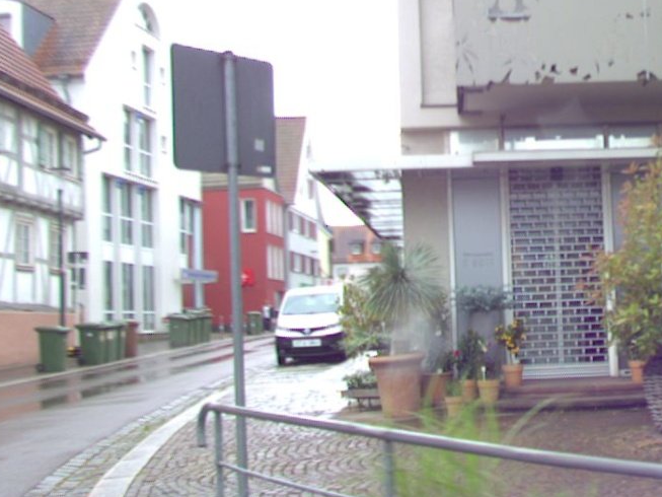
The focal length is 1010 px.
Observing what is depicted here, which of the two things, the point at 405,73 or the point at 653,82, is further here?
the point at 405,73

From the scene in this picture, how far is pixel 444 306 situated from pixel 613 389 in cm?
220

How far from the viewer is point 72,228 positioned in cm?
3304

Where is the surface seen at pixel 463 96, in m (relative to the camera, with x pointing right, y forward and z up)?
(1.52, 11.44, 1.67)

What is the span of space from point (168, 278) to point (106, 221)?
193 inches

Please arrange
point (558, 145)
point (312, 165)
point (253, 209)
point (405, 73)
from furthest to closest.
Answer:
point (312, 165), point (253, 209), point (405, 73), point (558, 145)

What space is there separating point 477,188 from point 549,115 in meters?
1.17

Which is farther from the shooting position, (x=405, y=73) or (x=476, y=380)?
(x=405, y=73)

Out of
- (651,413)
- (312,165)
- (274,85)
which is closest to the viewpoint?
(274,85)

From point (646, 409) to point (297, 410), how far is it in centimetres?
436

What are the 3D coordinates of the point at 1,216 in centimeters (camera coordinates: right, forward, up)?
(-846, 2866, 80)

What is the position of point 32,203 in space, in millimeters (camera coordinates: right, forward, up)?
(-8165, 30456, 1202)

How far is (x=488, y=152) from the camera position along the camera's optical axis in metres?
10.8

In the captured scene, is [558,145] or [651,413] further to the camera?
[558,145]

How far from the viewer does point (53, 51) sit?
130ft

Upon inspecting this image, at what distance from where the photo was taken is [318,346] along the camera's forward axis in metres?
24.5

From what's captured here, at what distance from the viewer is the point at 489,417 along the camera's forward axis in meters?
10.1

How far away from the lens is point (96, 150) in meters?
39.1

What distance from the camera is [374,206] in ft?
50.6

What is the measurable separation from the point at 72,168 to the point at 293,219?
37.6m

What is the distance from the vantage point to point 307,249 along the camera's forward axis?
73.3m

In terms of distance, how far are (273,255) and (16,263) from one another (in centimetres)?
3505

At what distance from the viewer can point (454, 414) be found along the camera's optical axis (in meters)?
10.3
